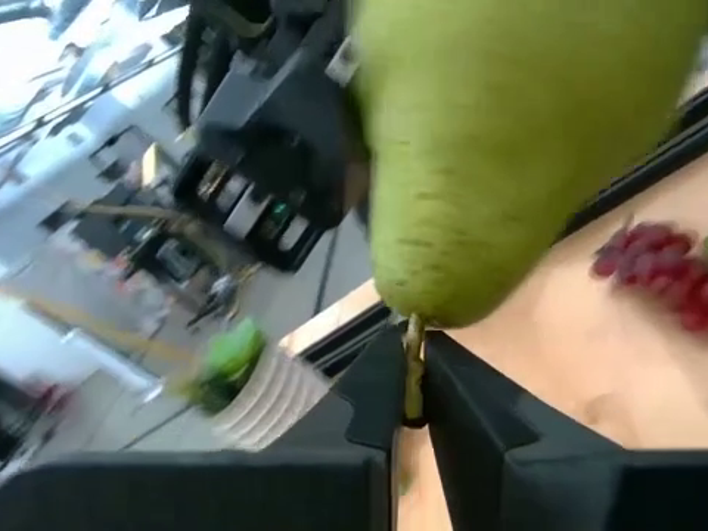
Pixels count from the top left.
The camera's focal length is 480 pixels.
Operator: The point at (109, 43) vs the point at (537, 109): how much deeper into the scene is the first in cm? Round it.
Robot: 462cm.
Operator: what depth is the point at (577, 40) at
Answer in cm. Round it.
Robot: 9cm.
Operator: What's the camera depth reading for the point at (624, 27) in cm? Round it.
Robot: 9cm.
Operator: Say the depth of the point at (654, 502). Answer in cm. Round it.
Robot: 3cm.
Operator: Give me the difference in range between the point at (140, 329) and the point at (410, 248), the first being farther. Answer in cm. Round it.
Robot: 527cm.
